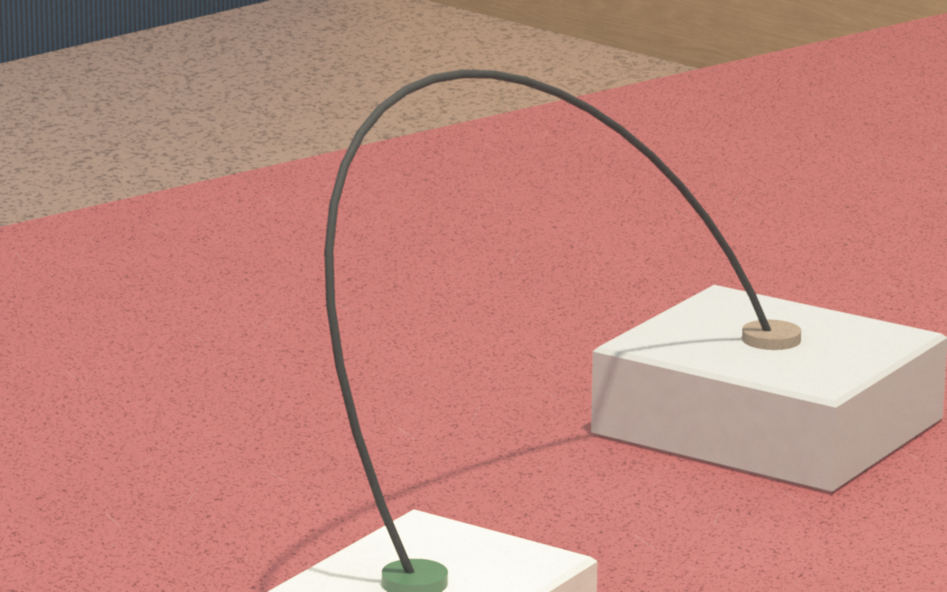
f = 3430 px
Input: Camera-to-spot at pixel <152, 530> range? [centimetres] Leave out the unit.
Output: 140
Input: For this image, is the spot at pixel <631, 444> less than 90cm away from the camera?
Output: No.
Input: the depth at the spot at pixel <101, 147>? [centimetres] Leave out the unit.
Output: 434
Input: what depth is the spot at pixel <339, 570> at
[centimetres] Leave out the unit.
Output: 129
Input: How far off is the spot at pixel <629, 411> from whoever took this picture? [centimetres] Leave out the unit.
Output: 148
Input: what is distance of the spot at pixel <203, 277> to the camera
[centimetres] Leave out the unit.
Output: 169
